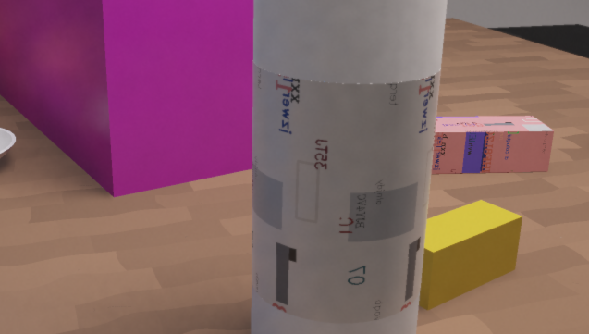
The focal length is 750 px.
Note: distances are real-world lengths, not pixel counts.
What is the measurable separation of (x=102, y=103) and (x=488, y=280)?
0.311 metres

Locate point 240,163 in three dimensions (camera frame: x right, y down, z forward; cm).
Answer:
(-4.6, -0.3, 64.4)

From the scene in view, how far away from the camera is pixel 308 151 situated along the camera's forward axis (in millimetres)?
325

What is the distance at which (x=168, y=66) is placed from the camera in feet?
1.894

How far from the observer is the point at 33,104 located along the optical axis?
29.08 inches

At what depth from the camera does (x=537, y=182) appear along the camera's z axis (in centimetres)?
63.9

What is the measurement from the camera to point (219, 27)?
592 mm

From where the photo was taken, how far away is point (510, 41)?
49.38 inches

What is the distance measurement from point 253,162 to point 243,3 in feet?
0.890

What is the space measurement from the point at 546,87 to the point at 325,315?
27.69 inches

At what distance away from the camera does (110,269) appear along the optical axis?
477 millimetres

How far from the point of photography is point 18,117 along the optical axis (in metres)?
0.774

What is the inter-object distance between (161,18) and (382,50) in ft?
0.969

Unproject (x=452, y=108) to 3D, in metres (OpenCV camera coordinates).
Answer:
(0.180, -0.066, 0.851)

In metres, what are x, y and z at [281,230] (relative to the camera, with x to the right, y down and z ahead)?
(-0.006, 0.029, 0.346)

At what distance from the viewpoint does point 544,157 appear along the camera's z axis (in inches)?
25.91
